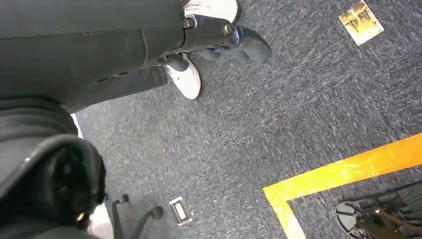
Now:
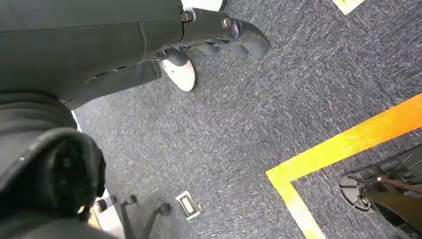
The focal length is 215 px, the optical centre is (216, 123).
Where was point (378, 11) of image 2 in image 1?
[391, 46]
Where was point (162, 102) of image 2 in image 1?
[164, 106]
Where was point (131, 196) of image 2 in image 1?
[123, 196]
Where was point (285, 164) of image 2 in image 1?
[283, 183]
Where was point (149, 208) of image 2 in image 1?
[140, 209]
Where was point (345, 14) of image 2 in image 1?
[357, 44]
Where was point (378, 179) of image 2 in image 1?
[376, 211]
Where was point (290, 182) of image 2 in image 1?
[287, 201]
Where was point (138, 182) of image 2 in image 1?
[131, 182]
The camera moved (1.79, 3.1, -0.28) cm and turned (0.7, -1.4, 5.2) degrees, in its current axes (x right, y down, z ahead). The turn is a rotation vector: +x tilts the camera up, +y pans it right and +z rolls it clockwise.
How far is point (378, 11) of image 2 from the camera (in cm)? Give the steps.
Match in image 1: (391, 46)
Lens distortion: small
With the camera's turn undone = (391, 46) rotated by (-0.7, 1.4, -5.2) degrees = (391, 31)
Disparity in y = 31 - 11 = 20 px
Pixels from centre = 31 - 123 = -92 px
Depth = (focal length · move down - pixels from centre · move ahead) / disparity = (215 · 3.1 - (-92) · (-0.28)) / 20 = (666.5 - 25.76) / 20 = 640.74 / 20 = 32.0 cm
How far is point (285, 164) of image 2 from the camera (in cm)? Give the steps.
Match in image 1: (283, 183)
Lens distortion: small
With the camera's turn undone = (283, 183) rotated by (-0.7, 1.4, -5.2) degrees = (294, 180)
Disparity in y = 180 - 164 = 16 px
Pixels from centre = 180 - 123 = 57 px
Depth = (focal length · move down - pixels from centre · move ahead) / disparity = (215 · 3.1 - 57 · (-0.28)) / 16 = (666.5 - (-15.96)) / 16 = 682.46 / 16 = 42.7 cm
